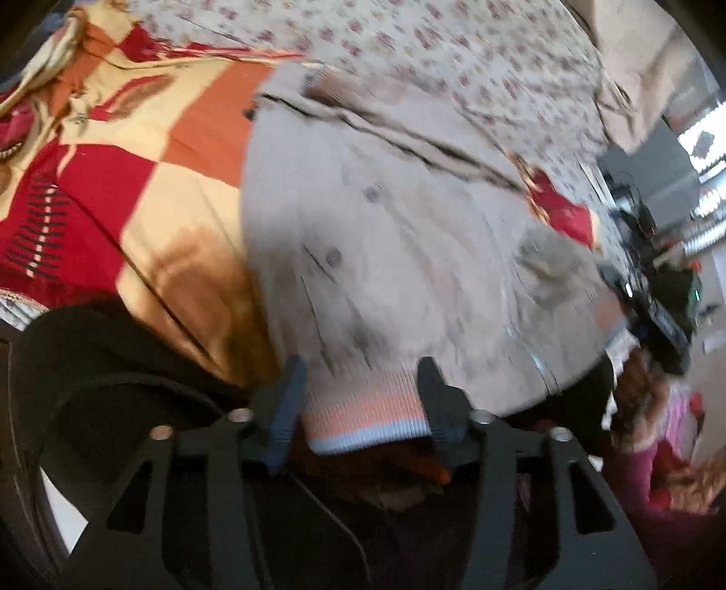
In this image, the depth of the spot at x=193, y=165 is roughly 8.4 in.
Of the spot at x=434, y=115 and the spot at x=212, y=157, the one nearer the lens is the spot at x=212, y=157.
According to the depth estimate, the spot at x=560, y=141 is 22.1 in from the camera.
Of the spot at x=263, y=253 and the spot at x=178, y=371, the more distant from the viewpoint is the spot at x=263, y=253.
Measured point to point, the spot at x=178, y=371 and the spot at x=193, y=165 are 7.4 in apart.
